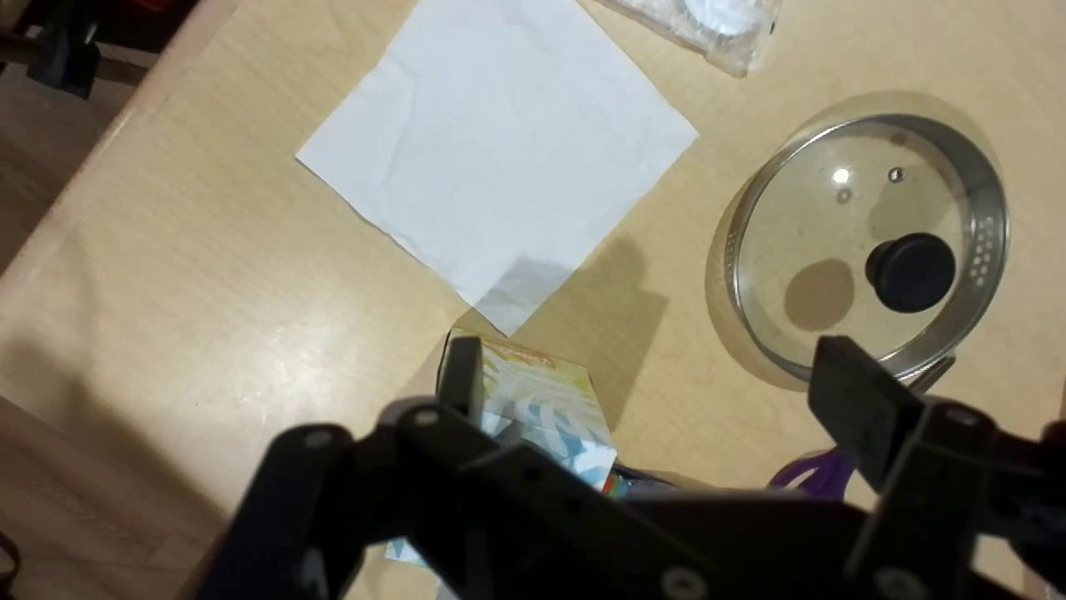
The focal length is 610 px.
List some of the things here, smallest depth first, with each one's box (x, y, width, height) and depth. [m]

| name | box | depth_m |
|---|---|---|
| colorful cardboard box | [386, 337, 231, 226] | 0.391 |
| white paper napkin | [297, 0, 399, 335] | 0.434 |
| glass pot lid | [725, 115, 283, 264] | 0.473 |
| purple scissors | [768, 356, 187, 146] | 0.520 |

